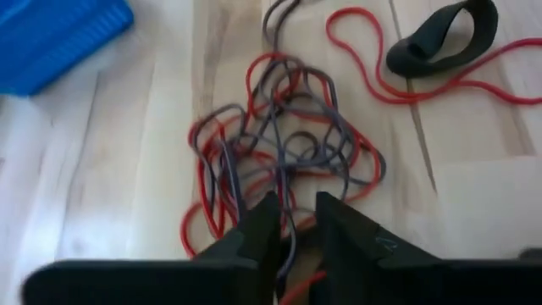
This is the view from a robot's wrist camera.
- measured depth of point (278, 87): 6.8 inches
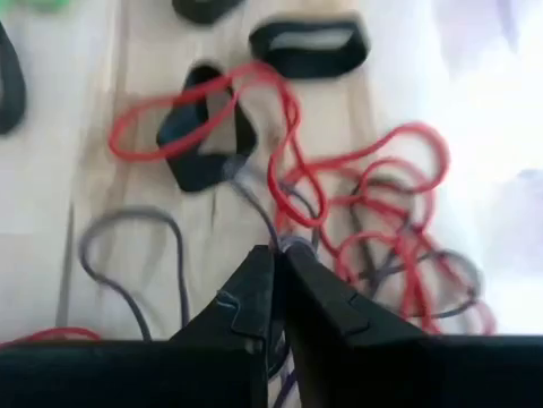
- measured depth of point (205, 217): 5.8 inches
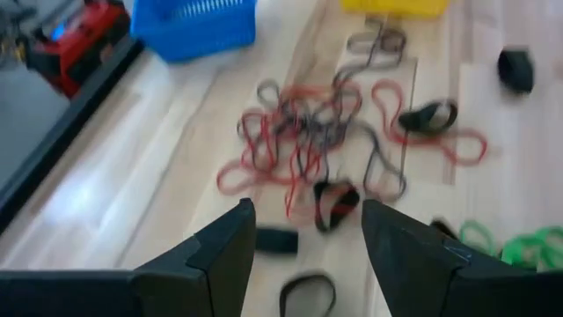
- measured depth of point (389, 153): 10.5 inches
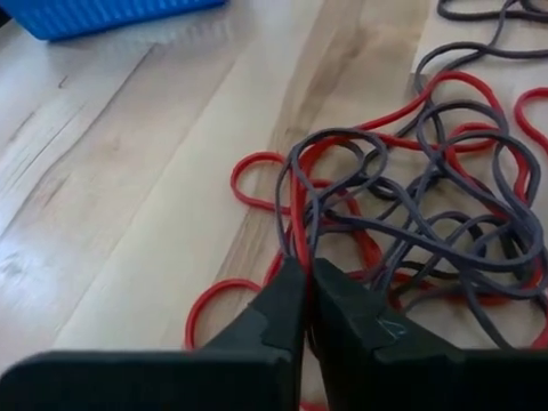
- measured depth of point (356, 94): 6.7 inches
